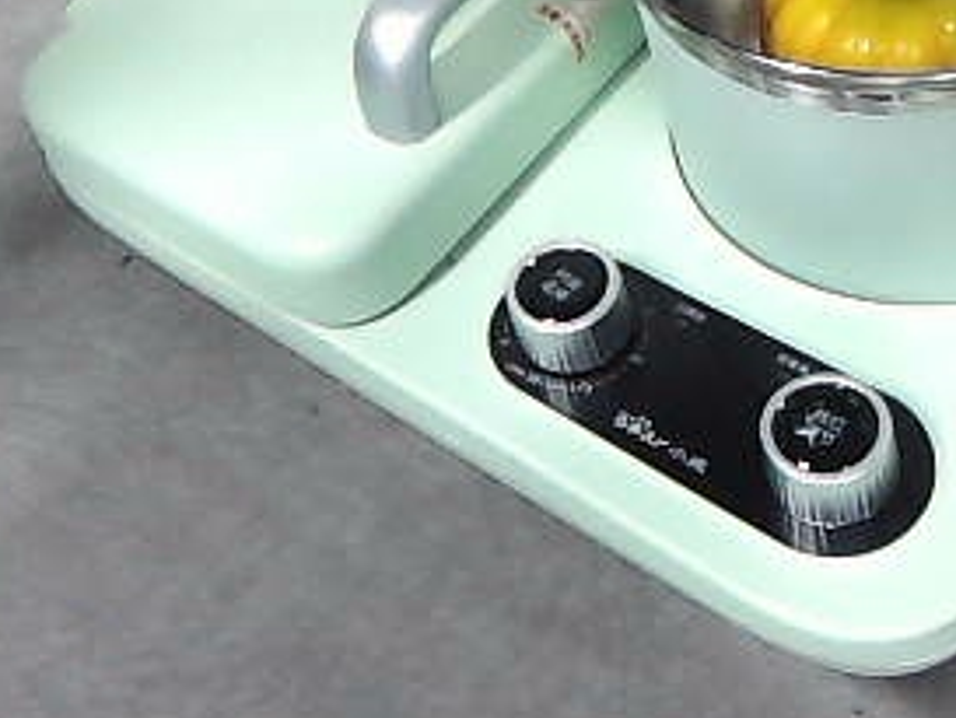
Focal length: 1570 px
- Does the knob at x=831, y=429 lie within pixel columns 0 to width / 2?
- no
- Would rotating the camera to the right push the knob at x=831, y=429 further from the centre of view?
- no
